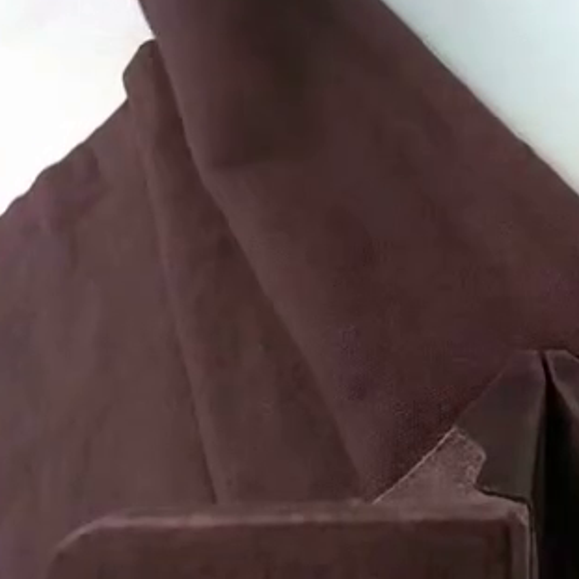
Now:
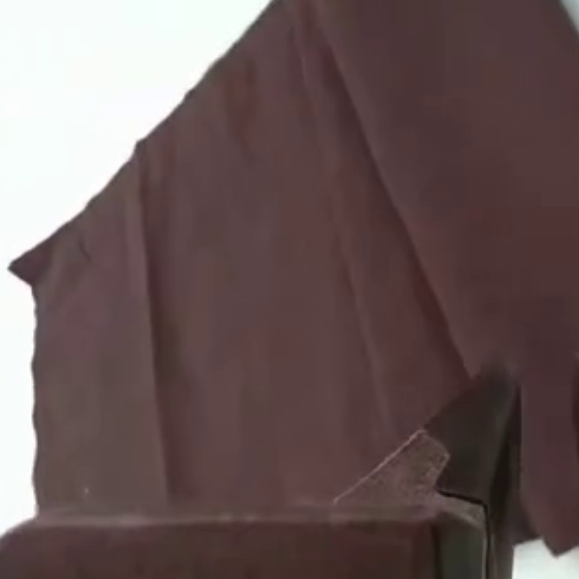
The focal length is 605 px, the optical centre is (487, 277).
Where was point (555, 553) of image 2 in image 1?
out of view
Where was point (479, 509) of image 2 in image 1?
on the gripper
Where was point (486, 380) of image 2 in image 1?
on the gripper
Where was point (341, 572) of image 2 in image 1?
on the gripper
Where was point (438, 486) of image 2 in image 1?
on the gripper
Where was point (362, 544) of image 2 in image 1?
on the gripper
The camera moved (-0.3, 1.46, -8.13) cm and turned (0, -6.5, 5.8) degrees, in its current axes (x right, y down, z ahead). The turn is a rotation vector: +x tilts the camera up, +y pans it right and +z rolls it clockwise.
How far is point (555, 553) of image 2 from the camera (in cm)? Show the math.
Match in image 1: out of view, so can't triangulate
Depth by eye ≈ 12.5 cm
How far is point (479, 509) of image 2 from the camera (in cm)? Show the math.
Match in image 1: it moves with the camera, so can't triangulate
Depth by eye ≈ 5.7 cm
